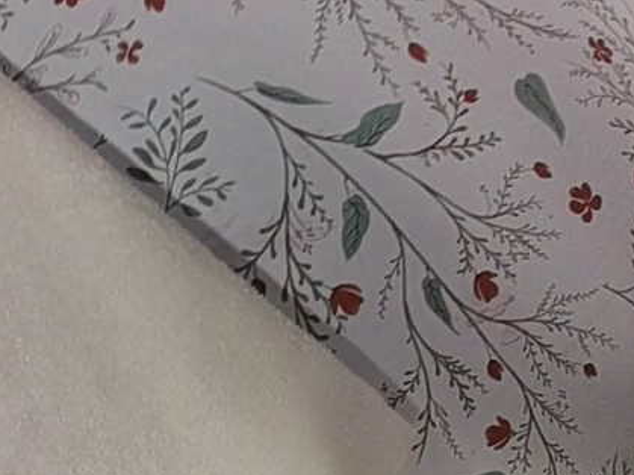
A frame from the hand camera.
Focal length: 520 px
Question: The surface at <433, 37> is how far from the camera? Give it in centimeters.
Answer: 20.3 centimeters or so.

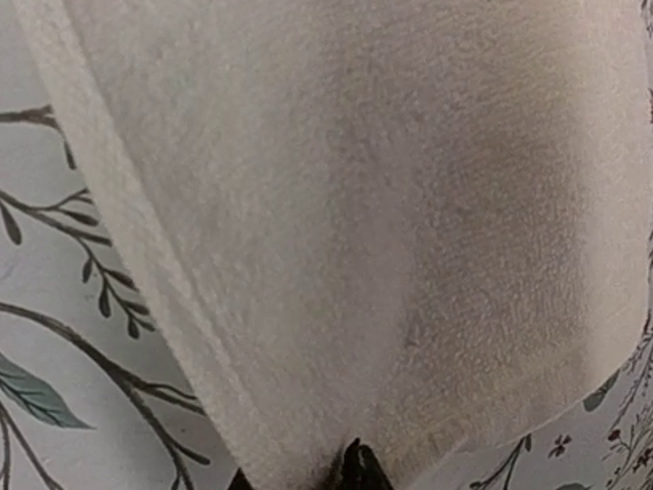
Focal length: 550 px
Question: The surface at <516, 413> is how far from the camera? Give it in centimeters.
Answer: 14.8 centimeters or so.

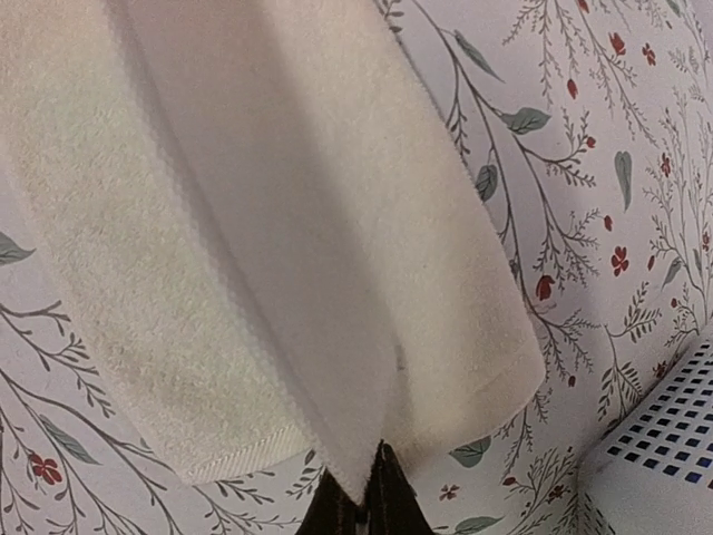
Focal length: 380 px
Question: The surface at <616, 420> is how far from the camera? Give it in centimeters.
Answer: 18.9 centimeters or so.

